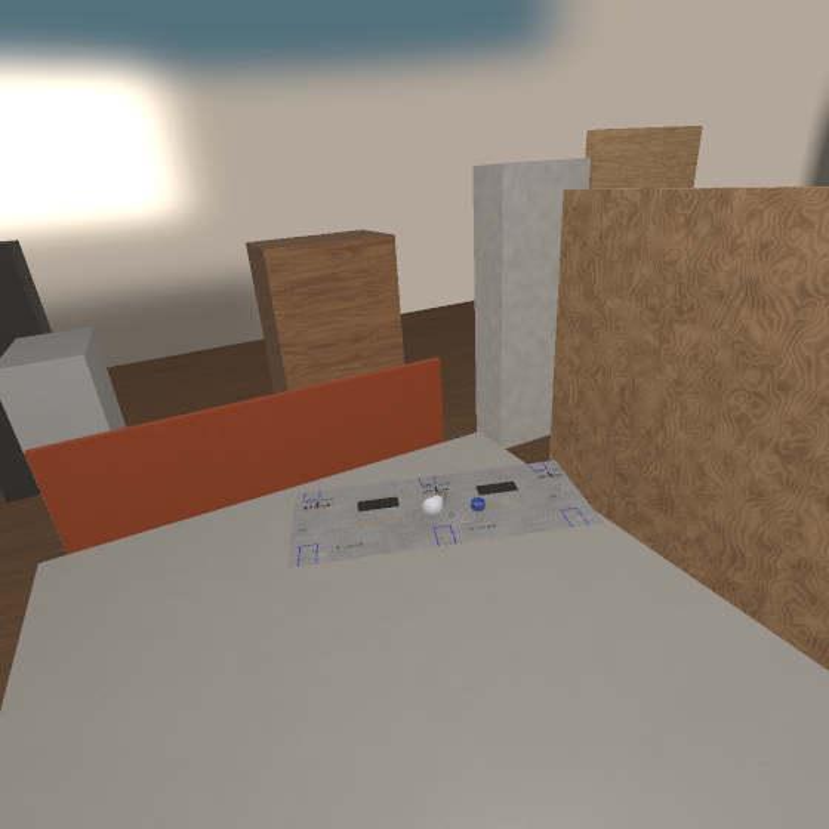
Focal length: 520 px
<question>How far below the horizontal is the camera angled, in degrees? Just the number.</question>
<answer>25</answer>
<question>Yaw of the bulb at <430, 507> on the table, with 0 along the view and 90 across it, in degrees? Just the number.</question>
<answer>28</answer>
